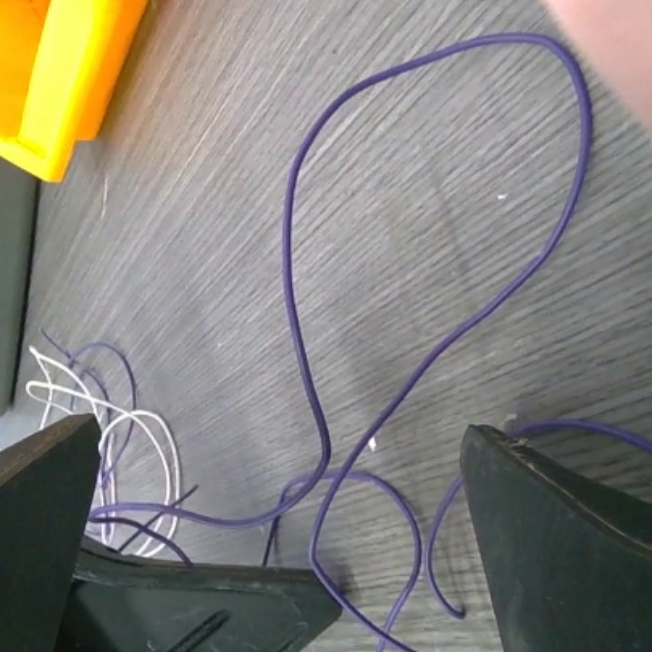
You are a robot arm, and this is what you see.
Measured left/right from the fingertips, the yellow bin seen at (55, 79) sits 10.7 cm to the left.
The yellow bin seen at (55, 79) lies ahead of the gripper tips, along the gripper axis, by 20.7 cm.
